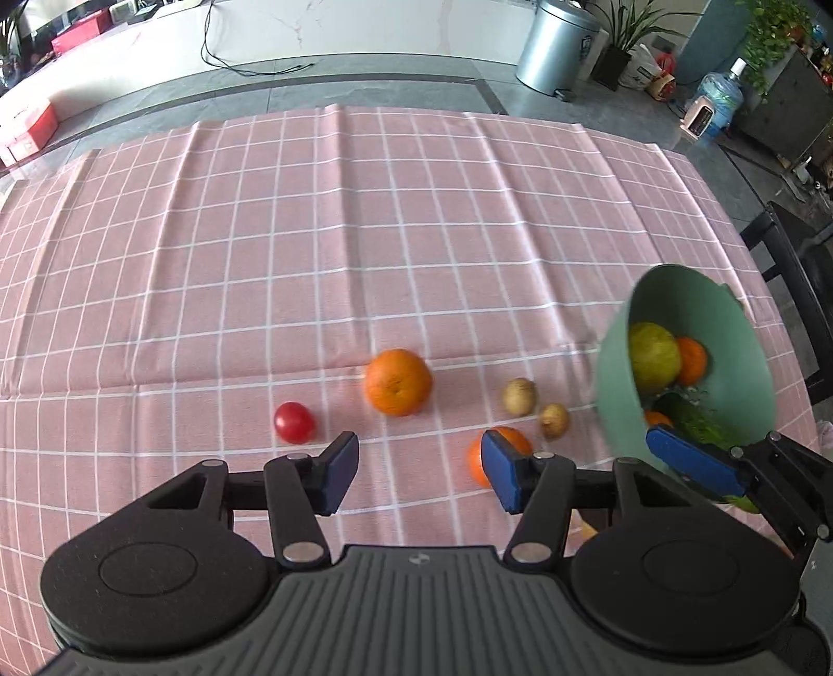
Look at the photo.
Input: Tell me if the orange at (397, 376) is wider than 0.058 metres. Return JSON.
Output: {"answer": false}
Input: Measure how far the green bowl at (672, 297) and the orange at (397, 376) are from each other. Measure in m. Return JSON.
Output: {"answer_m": 0.255}
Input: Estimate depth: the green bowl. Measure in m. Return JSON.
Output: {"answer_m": 0.294}
